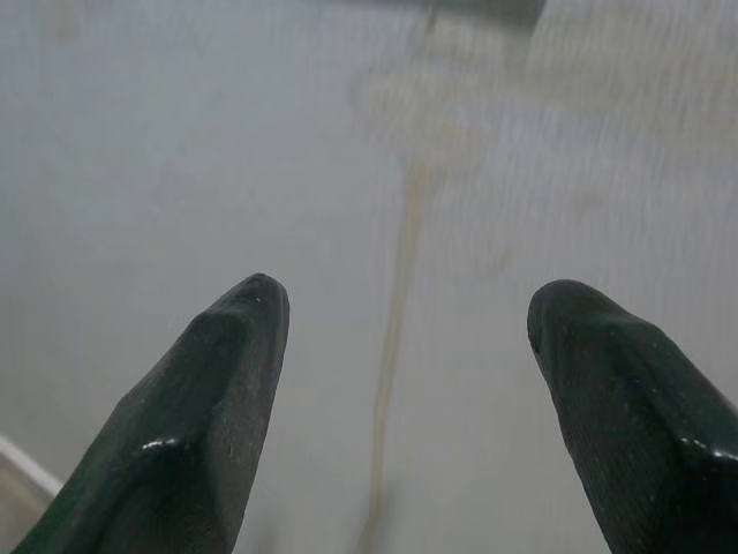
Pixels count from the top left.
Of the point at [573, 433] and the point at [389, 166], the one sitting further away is the point at [389, 166].
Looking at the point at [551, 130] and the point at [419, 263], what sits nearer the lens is the point at [551, 130].
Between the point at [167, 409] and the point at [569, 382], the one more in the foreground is the point at [167, 409].
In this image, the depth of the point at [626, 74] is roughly 13cm.
